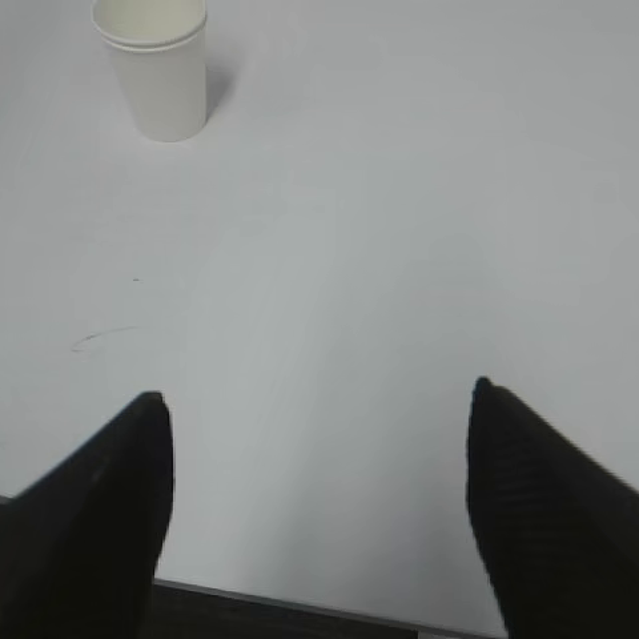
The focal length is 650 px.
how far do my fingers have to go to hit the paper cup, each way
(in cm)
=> 9.6 centimeters left, then 1.4 centimeters up, then 35.9 centimeters forward
